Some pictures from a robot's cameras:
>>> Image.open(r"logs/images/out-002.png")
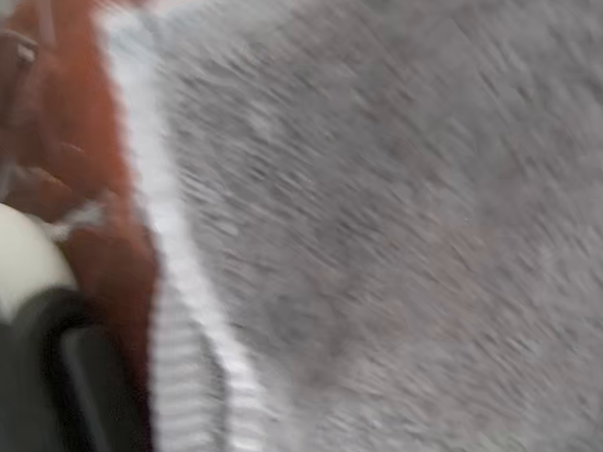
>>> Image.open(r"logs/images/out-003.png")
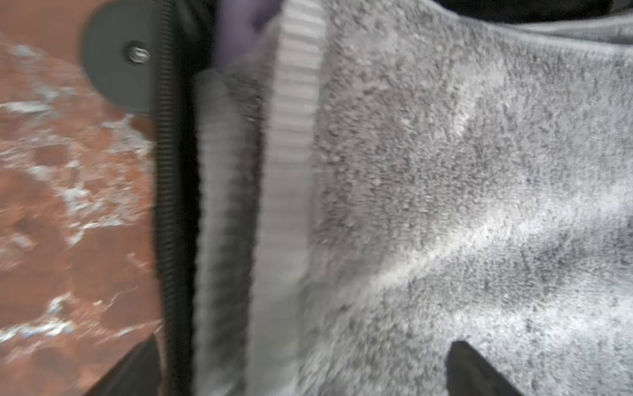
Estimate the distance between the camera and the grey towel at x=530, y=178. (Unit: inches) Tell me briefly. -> Close to 6.4 inches.
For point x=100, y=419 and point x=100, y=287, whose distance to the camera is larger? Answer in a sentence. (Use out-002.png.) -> Point x=100, y=287 lies farther out.
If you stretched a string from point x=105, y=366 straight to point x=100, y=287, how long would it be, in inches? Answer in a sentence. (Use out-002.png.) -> I'd say 1.7 inches.
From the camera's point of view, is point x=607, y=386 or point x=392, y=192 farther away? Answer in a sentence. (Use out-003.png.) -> I'd go with point x=607, y=386.
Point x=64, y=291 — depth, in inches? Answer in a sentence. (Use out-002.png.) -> I'd say 7.9 inches.
